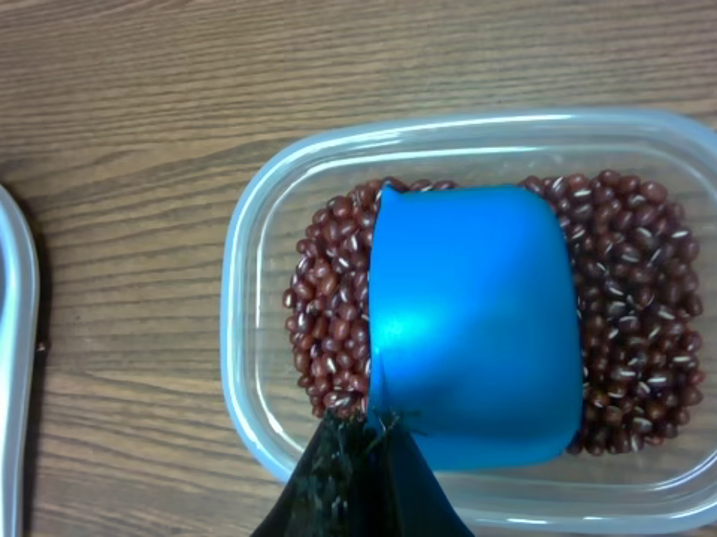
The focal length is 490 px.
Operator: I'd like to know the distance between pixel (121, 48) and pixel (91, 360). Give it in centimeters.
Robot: ~17.1 centimeters
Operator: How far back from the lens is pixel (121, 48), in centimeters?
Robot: ~27.1 centimeters
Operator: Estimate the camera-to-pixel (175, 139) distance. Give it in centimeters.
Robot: ~25.6 centimeters
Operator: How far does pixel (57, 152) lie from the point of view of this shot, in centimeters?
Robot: ~27.8 centimeters
